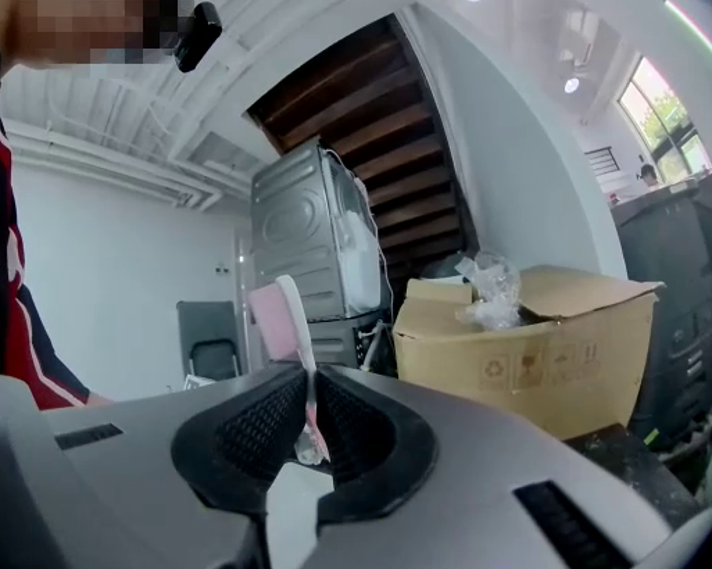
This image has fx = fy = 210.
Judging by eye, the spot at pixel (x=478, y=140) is 1.071 m from the camera.
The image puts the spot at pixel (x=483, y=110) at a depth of 0.780 m.
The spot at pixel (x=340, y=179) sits 0.951 m from the camera.
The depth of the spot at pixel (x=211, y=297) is 1.992 m.
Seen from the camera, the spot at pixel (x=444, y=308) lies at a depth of 0.692 m.
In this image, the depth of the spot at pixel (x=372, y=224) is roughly 1.133 m.
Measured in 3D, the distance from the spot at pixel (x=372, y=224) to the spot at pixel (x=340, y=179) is 0.304 m.
